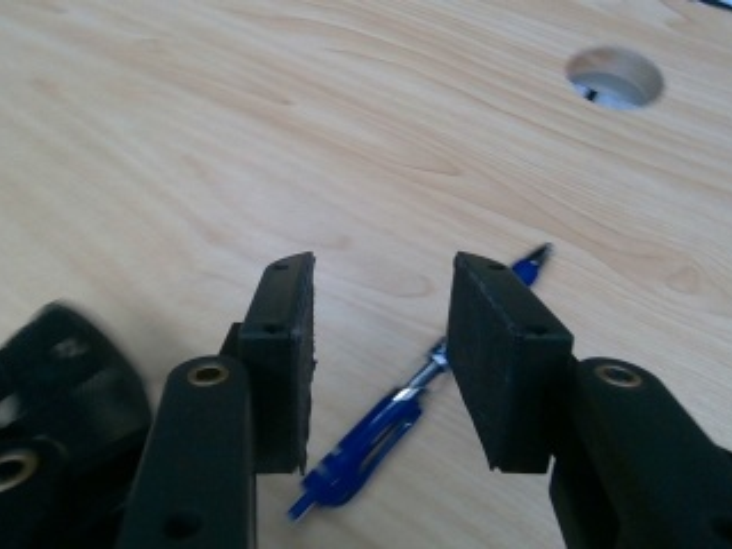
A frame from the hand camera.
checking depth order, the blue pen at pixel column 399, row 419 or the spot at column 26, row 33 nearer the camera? blue pen at pixel column 399, row 419
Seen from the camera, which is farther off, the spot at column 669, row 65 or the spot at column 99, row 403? spot at column 669, row 65
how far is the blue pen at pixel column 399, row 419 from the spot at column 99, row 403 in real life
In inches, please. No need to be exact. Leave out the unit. 4
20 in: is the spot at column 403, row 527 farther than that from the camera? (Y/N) N
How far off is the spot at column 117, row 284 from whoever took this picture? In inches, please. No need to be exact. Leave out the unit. 8
